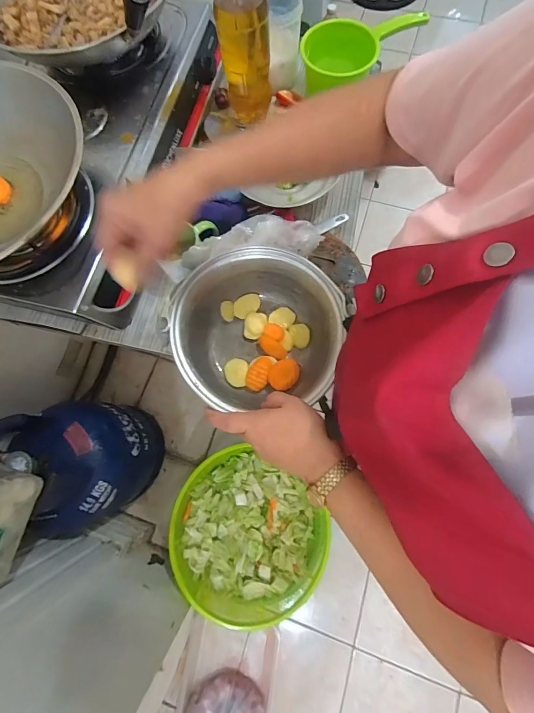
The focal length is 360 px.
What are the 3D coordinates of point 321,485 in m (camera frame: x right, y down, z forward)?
(0.055, 0.122, 0.381)

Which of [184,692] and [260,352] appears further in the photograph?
[184,692]

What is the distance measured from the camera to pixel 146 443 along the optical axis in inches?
43.27

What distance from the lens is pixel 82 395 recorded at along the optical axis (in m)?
1.199

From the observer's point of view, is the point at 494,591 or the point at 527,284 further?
the point at 494,591

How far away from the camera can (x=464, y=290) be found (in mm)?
200

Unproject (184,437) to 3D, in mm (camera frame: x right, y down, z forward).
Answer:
(-283, 260, 1290)

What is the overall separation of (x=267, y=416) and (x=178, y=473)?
961 millimetres

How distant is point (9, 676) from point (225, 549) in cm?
51.0

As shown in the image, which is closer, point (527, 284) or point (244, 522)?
point (527, 284)

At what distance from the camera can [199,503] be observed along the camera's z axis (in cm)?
107.1

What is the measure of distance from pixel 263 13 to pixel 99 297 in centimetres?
53.3

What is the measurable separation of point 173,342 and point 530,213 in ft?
1.256

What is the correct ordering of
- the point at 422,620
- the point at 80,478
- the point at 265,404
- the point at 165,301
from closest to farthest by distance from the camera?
the point at 422,620
the point at 265,404
the point at 165,301
the point at 80,478

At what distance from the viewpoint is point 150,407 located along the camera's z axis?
1.326m

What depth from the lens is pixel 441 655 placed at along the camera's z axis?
329 millimetres

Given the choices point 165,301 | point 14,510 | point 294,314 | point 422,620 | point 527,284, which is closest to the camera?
point 527,284

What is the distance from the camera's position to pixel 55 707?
647mm

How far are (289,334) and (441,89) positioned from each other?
379mm

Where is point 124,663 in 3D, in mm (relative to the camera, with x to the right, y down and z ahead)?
(-263, 552, 762)

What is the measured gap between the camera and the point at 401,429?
0.735 feet

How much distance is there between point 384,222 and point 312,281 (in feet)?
3.273

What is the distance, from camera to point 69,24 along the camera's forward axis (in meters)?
0.537
